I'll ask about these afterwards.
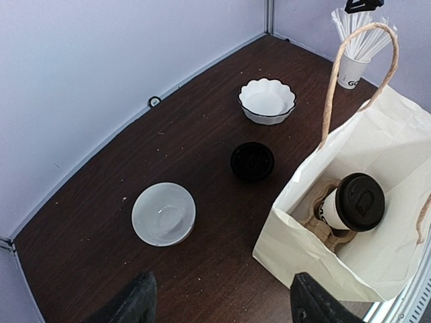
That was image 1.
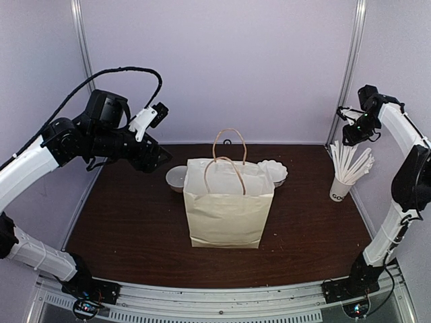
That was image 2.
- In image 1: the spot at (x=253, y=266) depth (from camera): 37.6 centimetres.
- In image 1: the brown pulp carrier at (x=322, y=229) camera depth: 34.9 centimetres.
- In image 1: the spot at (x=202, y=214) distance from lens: 43.4 centimetres.
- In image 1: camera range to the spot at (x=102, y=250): 41.2 centimetres.
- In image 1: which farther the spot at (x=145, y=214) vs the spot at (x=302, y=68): The spot at (x=302, y=68).
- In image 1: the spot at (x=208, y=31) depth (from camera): 60.9 centimetres.
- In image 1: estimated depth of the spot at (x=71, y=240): 42.6 centimetres.
